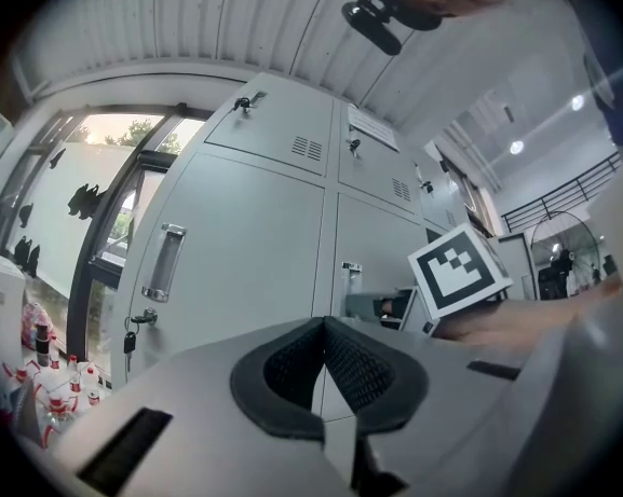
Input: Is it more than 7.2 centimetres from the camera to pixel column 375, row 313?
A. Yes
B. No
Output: A
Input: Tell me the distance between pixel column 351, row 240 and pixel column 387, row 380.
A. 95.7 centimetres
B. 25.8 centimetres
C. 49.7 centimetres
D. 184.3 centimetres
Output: B
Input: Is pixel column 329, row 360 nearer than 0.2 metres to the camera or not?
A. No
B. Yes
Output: B
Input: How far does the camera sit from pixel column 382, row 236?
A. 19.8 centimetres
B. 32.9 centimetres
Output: B
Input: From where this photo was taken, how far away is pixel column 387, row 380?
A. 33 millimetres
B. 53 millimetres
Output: B
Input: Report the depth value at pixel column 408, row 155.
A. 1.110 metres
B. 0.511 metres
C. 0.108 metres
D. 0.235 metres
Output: B
